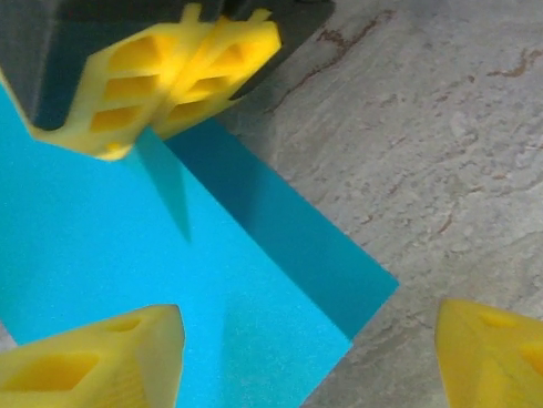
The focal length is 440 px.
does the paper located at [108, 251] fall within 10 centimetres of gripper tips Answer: Yes
